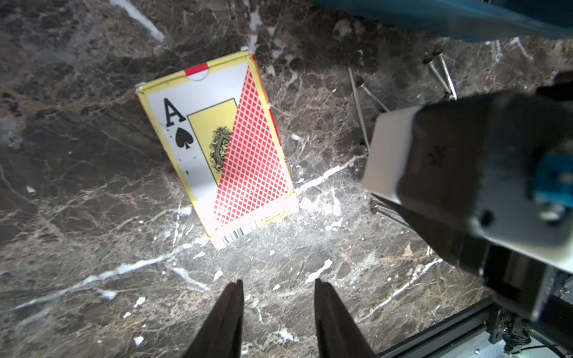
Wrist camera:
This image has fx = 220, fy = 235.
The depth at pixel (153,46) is 0.120 m.
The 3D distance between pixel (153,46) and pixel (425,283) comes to 0.351 m.
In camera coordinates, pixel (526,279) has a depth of 0.100 m.
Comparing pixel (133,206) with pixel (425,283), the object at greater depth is pixel (425,283).
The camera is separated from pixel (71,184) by 0.123 m.
